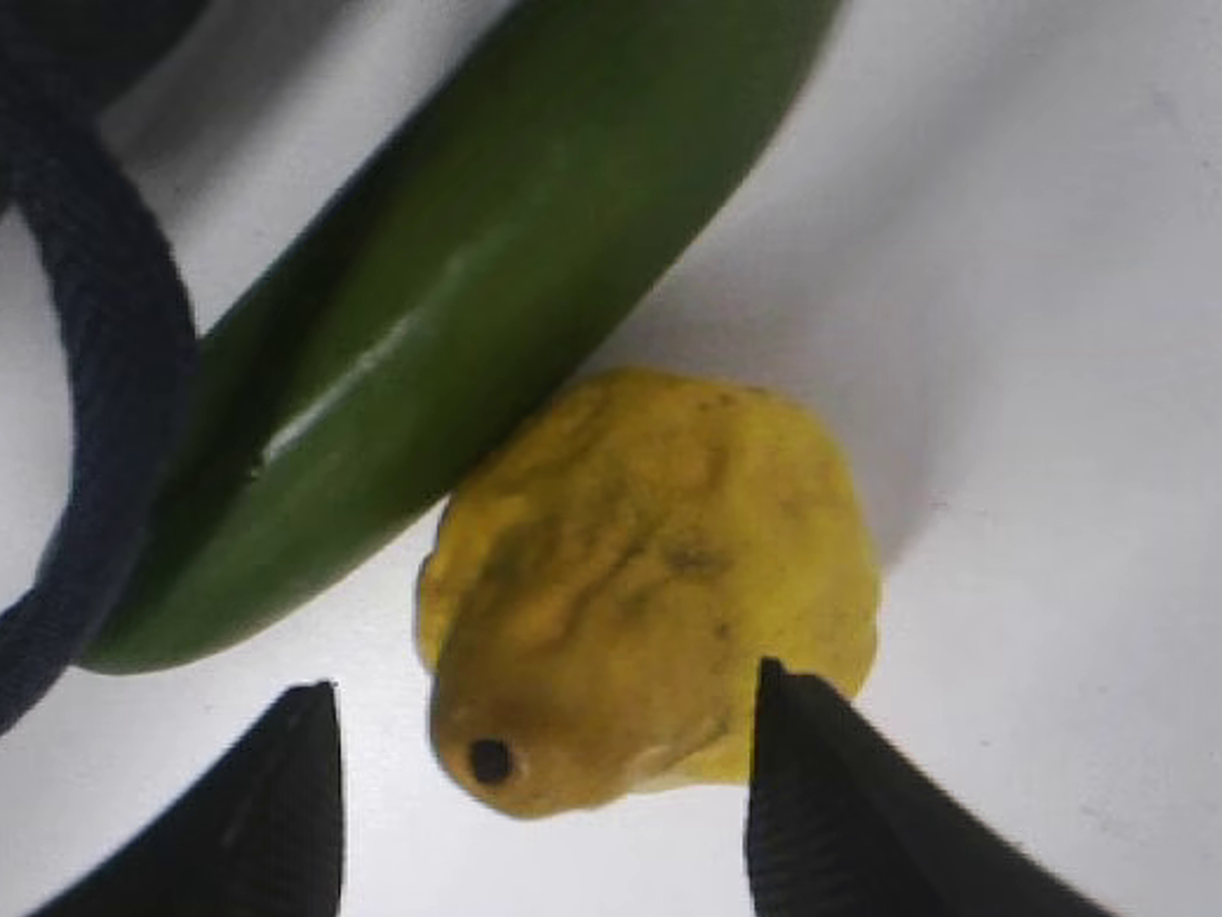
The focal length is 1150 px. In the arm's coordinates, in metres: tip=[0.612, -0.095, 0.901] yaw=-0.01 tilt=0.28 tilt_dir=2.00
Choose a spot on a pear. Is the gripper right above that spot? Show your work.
Pear: at (661, 591)
Going straight down, the gripper lands at: (562, 702)
Offset right in the image ≈ 0.012 m
Offset up in the image ≈ 0.011 m
Image right, in the arm's axes = (cos(yaw), sin(yaw)) = (cos(-0.01), sin(-0.01)) = (1.000, -0.010)
Image up, in the arm's axes = (-sin(yaw), cos(yaw)) = (0.010, 1.000)
Move = offset right × image right + offset up × image up = 0.012 × (1.000, -0.010) + 0.011 × (0.010, 1.000) = (0.012, 0.011) m
Goal = tip + move = (0.612, -0.095) + (0.012, 0.011) = (0.624, -0.084) m
Length of the move = √(0.012² + 0.011²) = 0.016 m
Lined up (within 0.02 m)? 0.016 < 0.02, so yes
